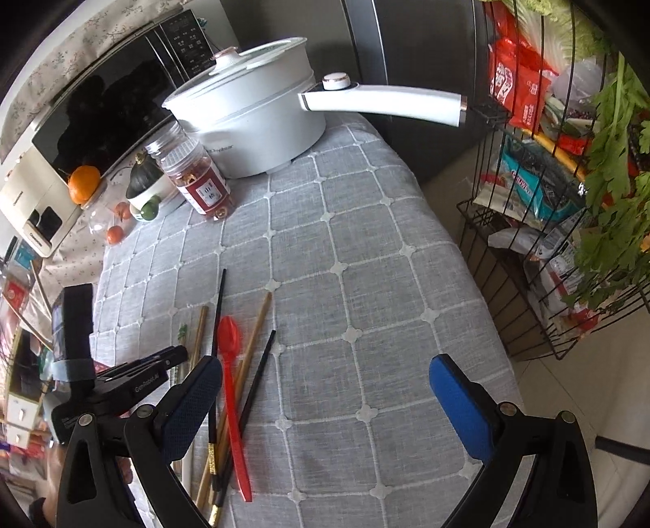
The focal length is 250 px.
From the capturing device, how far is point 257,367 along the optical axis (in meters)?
0.22

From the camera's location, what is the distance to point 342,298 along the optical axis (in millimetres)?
231

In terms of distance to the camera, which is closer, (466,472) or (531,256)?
(466,472)

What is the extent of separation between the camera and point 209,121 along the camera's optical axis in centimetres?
23.9

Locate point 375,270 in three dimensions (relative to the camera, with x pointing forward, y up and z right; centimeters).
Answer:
(23.5, 1.5, 4.6)

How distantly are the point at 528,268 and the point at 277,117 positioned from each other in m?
0.39

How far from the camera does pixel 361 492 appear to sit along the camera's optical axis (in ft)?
0.48

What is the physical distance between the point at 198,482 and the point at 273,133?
42.2cm

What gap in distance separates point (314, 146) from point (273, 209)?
0.14 metres

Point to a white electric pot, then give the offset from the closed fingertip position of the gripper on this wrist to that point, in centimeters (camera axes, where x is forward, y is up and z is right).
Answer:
(252, 121), offset (12.4, 24.2, -9.4)

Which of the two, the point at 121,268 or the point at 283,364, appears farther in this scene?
the point at 121,268

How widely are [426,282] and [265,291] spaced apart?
15.9cm

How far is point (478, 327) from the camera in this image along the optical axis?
0.609 feet

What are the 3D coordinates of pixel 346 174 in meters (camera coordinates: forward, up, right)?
(0.304, 0.146, 0.026)

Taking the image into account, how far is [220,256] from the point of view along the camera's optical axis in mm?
293

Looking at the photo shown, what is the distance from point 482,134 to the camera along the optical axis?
2.198 ft

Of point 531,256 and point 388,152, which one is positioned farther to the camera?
point 388,152

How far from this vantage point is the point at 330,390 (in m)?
0.20
